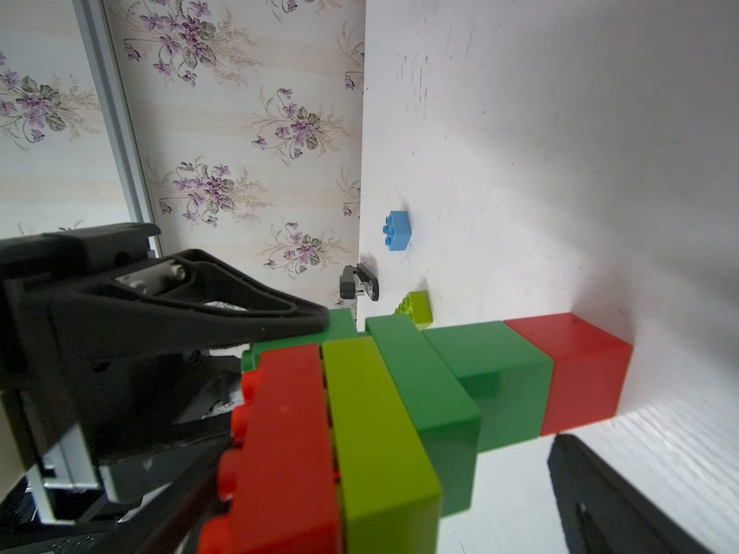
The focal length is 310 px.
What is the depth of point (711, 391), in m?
0.097
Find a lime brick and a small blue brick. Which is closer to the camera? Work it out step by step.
Lime brick: at (365, 405), depth ≈ 8.6 cm
Small blue brick: at (396, 229), depth ≈ 34.0 cm
Comparison: 8.6 < 34.0
Closer: lime brick
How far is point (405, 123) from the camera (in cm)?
33.0
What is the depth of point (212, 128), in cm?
55.9
